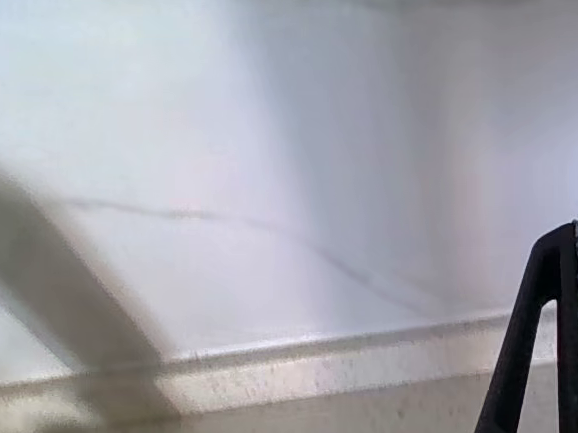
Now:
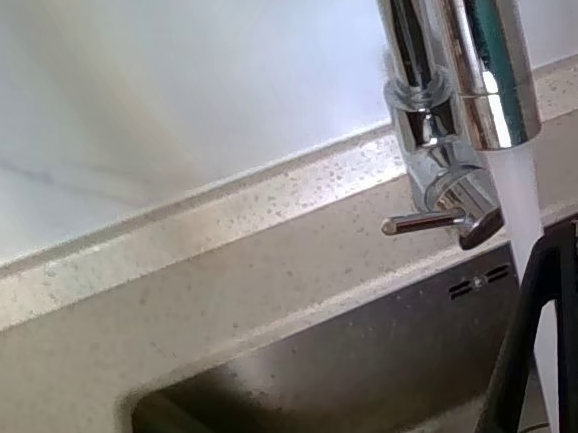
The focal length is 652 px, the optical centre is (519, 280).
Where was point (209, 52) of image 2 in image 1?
[567, 191]
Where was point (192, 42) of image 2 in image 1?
[556, 179]
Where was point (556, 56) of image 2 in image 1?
out of view
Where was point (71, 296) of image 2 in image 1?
[333, 387]
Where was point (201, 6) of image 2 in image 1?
out of view
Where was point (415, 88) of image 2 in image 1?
out of view
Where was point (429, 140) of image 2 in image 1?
out of view
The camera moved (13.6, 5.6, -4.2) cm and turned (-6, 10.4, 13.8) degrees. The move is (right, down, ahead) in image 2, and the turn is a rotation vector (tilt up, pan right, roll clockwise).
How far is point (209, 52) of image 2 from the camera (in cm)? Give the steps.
Same point in image 1: (567, 191)
Lens distortion: small
With the camera's turn undone = (567, 191) rotated by (6, -10.4, -13.8) degrees = (417, 125)
Parallax in x = 417 - 209 = 208 px
Pixels from centre = 417 - 519 = -102 px
Depth = (focal length * move right - pixels from centre * move ahead) / parallax = (652 * 13.6 - (-102) * (-4.2)) / 208 = (8867.2 - 428.4) / 208 = 8438.8 / 208 = 40.6 cm
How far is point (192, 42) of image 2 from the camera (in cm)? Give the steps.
Same point in image 1: (556, 179)
Lens distortion: small
With the camera's turn undone = (556, 179) rotated by (6, -10.4, -13.8) degrees = (403, 115)
Parallax in x = 403 - 192 = 211 px
Pixels from centre = 403 - 519 = -116 px
Depth = (focal length * move right - pixels from centre * move ahead) / parallax = (652 * 13.6 - (-116) * (-4.2)) / 211 = (8867.2 - 487.2) / 211 = 8380 / 211 = 39.7 cm
